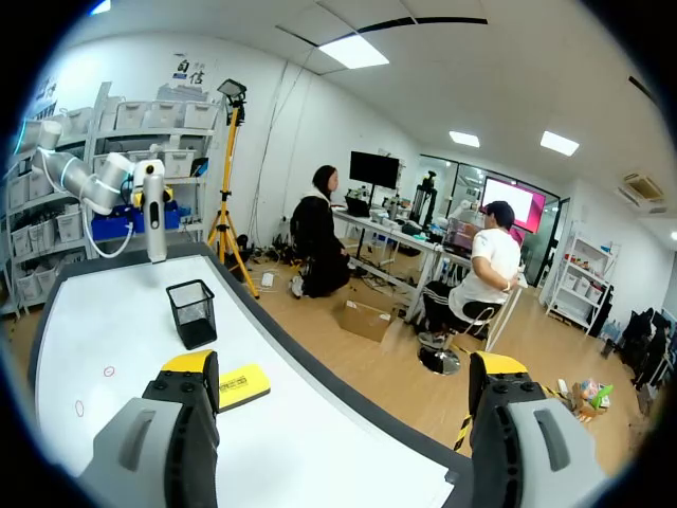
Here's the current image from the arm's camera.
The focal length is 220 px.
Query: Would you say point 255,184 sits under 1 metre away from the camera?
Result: no
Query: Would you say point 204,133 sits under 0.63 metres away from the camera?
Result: no
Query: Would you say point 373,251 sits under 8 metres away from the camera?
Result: yes
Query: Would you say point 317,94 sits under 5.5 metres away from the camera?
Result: yes
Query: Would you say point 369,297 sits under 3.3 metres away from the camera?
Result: yes
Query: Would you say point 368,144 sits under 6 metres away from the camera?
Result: yes
